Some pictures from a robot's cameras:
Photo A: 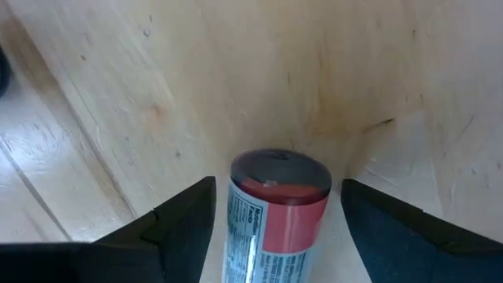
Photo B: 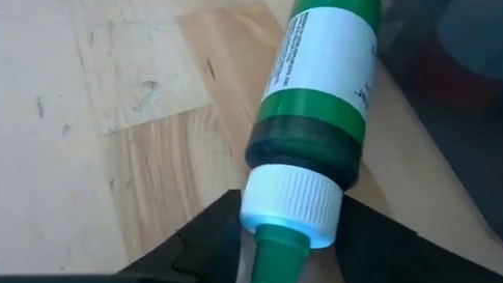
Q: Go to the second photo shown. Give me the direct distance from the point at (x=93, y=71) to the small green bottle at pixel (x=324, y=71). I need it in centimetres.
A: 8.8 cm.
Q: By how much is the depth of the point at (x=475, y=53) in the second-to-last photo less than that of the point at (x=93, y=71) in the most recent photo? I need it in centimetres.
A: 4.2 cm.
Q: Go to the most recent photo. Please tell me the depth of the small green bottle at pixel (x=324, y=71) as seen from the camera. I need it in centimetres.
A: 9.8 cm.
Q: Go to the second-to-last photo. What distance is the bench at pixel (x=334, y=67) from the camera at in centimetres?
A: 9.5 cm.
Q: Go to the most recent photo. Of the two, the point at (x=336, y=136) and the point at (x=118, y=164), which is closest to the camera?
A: The point at (x=336, y=136).
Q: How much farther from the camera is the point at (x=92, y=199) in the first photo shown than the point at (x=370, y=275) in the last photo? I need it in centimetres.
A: 5.3 cm.
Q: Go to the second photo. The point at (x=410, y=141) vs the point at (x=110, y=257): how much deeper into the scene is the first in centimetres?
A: 3.2 cm.
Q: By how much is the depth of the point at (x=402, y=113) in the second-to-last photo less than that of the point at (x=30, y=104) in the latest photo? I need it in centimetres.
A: 2.3 cm.
